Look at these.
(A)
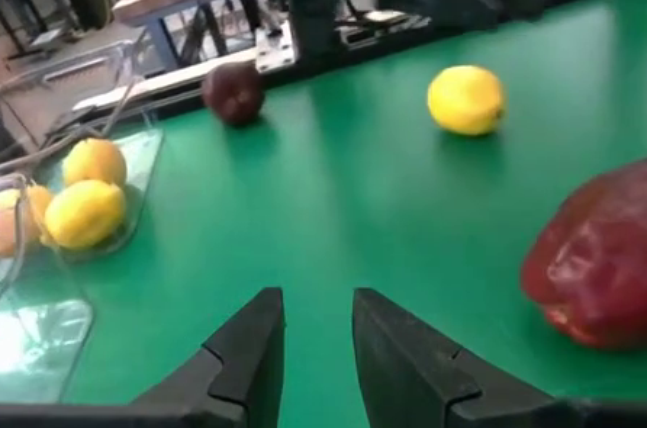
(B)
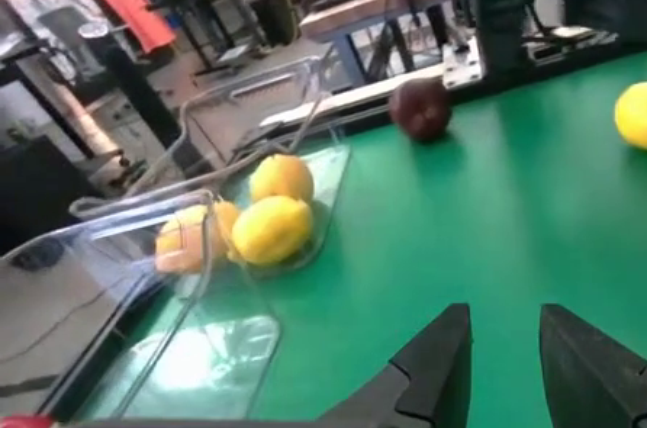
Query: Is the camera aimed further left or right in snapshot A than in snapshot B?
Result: right
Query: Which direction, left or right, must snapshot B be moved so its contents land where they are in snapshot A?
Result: left
